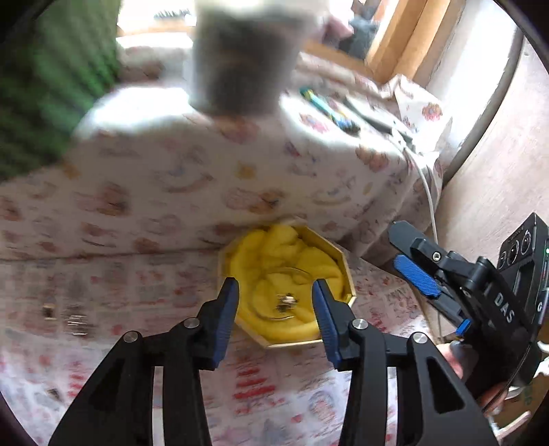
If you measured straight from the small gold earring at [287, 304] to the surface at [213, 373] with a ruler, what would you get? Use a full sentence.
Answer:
The distance from the small gold earring at [287, 304] to the surface at [213, 373] is 94 mm.
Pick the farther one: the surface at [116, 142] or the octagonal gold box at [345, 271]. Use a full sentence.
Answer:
Looking at the surface at [116, 142] and the octagonal gold box at [345, 271], the one further back is the octagonal gold box at [345, 271].
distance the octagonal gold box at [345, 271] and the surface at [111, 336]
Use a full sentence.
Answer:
From the octagonal gold box at [345, 271] to the surface at [111, 336] it is 236 mm.
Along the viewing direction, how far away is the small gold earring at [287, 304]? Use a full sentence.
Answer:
The range from the camera to the small gold earring at [287, 304] is 185 mm.
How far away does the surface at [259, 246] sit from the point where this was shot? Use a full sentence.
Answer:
By my estimate, the surface at [259, 246] is 202 mm from the camera.
